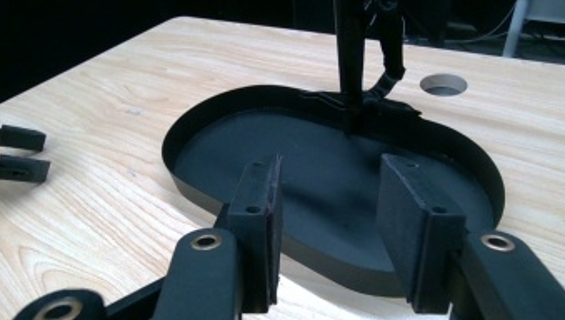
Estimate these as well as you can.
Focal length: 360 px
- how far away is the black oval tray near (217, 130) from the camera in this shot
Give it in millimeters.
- 393 mm
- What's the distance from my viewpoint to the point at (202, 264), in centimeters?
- 6.4 cm
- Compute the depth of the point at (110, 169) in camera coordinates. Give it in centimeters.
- 37.7 cm
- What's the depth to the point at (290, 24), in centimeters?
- 159.1 cm
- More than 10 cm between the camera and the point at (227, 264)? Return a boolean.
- false
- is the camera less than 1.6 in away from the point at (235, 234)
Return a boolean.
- false
